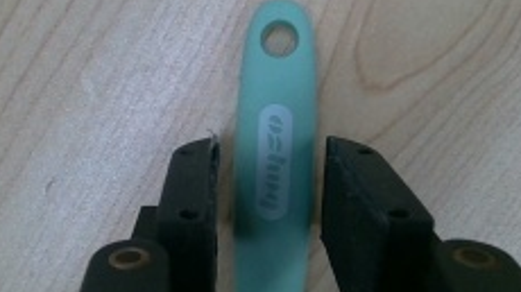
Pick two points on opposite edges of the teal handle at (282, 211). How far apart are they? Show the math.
Real span: about 1.4 cm
Edge pixels: (237, 210), (311, 213)
Span in the image = sqrt((311 - 237)^2 + (213 - 210)^2) = 74 px
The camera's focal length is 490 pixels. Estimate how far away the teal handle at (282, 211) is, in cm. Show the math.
Distance from the camera = focal length * real span / span in the image = 490 * 1.4 / 74 = 9.3 cm
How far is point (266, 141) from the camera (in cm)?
9.1
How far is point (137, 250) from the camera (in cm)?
7.1
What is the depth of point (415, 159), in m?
0.110
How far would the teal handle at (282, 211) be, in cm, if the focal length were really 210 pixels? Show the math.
Distance from the camera = focal length * real span / span in the image = 210 * 1.4 / 74 = 4.0 cm
